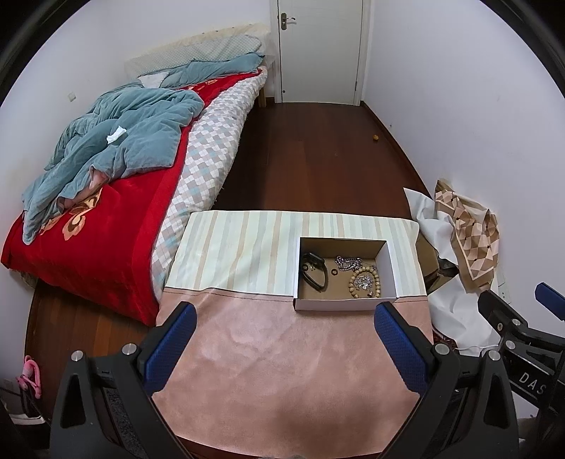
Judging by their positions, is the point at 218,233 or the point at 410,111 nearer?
the point at 218,233

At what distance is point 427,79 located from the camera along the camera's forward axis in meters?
0.807

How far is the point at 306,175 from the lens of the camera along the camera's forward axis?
1280 mm

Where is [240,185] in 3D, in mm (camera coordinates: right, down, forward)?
(-257, -322, 1238)

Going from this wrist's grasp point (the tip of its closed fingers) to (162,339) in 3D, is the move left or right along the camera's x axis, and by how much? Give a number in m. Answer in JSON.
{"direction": "left", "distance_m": 0.051}

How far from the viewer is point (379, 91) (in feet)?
4.864

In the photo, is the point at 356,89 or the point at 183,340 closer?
the point at 183,340

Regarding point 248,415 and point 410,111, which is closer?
point 248,415

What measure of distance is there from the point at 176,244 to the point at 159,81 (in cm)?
194.8

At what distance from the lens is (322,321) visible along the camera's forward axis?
0.379 meters

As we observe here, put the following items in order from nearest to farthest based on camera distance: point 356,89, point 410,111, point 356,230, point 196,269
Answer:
1. point 196,269
2. point 356,230
3. point 410,111
4. point 356,89

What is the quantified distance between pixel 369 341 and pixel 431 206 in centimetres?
79.5

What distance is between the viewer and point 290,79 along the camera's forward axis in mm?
1780

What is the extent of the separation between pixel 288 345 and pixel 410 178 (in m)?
1.412

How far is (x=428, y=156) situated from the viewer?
3.392 feet

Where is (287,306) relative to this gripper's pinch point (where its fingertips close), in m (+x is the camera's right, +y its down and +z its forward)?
(0.007, 0.091, 0.267)

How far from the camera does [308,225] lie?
50.1 cm

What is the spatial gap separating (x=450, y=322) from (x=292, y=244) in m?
0.691

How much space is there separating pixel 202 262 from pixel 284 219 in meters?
0.214

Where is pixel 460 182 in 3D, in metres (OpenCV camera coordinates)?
(0.871, -0.286, 0.776)

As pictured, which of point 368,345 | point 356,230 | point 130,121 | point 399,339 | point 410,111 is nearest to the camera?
point 399,339

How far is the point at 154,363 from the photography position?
6.3cm

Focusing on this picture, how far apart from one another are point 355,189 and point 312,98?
4.748ft

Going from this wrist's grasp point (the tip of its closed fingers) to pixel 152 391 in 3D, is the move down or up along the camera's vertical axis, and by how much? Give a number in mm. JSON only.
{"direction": "down", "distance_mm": 24}

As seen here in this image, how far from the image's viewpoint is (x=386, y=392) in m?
0.291

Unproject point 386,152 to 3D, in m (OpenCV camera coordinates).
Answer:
(0.800, -0.682, 1.453)

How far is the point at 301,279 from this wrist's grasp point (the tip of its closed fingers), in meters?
0.301
